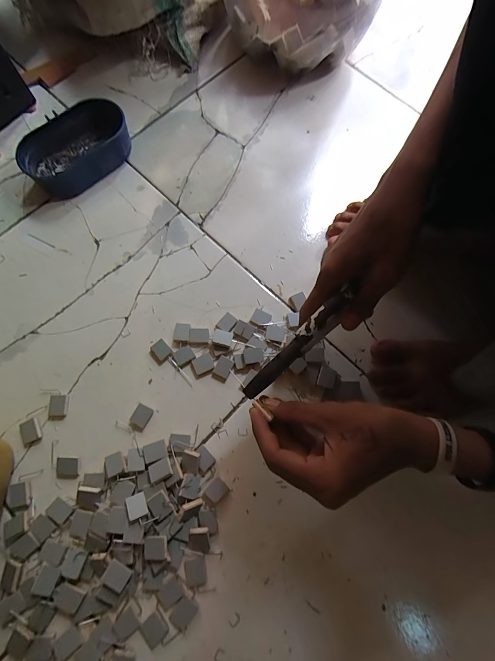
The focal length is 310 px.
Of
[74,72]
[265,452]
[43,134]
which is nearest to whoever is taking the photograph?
[265,452]

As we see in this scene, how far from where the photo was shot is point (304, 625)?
0.33 meters

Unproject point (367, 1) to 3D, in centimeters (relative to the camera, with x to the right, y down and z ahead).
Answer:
(16.5, -45.1, 43.0)

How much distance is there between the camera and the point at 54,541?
33.4cm

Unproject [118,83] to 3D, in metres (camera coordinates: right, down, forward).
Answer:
(-0.207, -0.395, 0.501)

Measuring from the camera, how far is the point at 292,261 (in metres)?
0.44

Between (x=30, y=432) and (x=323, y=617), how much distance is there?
381 millimetres

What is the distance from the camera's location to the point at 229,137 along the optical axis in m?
0.49

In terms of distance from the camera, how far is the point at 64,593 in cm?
32.0

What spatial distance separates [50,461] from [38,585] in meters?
0.12

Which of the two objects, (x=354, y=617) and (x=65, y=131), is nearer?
(x=354, y=617)

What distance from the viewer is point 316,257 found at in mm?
441

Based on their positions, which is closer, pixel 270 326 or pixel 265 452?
pixel 265 452

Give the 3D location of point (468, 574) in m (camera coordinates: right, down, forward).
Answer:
(0.241, 0.266, 0.341)

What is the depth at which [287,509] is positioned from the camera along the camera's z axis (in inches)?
14.04

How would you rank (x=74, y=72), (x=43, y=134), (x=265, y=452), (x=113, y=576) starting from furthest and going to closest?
(x=74, y=72), (x=43, y=134), (x=113, y=576), (x=265, y=452)

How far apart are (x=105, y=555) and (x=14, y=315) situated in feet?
1.00

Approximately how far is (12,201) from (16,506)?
40.2 centimetres

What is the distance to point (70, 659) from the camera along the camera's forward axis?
1.016 feet

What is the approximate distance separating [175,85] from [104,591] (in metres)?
0.69

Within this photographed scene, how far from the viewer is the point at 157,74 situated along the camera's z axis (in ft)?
1.69

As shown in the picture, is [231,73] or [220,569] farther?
[231,73]

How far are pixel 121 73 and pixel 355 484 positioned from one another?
26.25 inches
